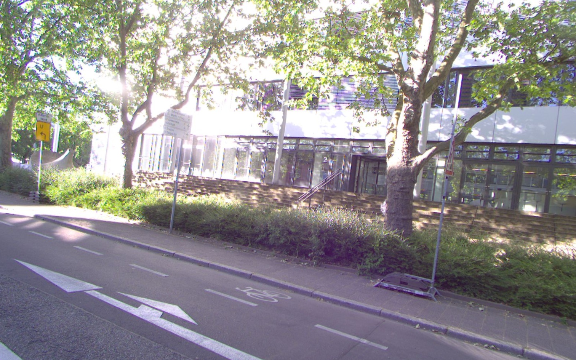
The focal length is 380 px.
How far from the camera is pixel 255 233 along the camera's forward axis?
32.8ft

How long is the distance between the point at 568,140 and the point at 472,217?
7.08m

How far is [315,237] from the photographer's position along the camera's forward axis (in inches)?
335

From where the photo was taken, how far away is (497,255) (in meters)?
8.23

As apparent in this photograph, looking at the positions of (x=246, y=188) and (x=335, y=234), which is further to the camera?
(x=246, y=188)

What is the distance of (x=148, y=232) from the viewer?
10.9 metres

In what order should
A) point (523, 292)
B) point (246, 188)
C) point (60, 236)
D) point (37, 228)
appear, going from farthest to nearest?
point (246, 188)
point (37, 228)
point (60, 236)
point (523, 292)

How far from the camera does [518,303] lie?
22.5 ft

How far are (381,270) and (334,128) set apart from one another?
16.0m

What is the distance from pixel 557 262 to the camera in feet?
24.8

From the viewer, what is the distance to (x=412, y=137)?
8711 millimetres

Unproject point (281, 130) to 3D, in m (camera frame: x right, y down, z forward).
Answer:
(-0.35, -2.59, 20.57)

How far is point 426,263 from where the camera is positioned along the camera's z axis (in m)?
7.78

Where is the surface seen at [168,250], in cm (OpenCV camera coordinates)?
(-281, 160, 872)

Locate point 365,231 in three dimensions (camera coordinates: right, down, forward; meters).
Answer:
(1.92, 1.23, 9.29)

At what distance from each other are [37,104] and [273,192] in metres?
14.8

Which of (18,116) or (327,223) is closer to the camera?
(327,223)

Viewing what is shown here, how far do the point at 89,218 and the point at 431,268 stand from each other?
1070cm

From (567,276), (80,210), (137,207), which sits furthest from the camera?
(80,210)

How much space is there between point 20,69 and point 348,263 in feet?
65.5

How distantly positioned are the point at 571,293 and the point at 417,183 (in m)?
3.57

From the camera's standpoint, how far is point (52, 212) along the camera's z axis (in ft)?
42.2

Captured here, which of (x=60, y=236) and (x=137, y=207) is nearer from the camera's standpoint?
(x=60, y=236)
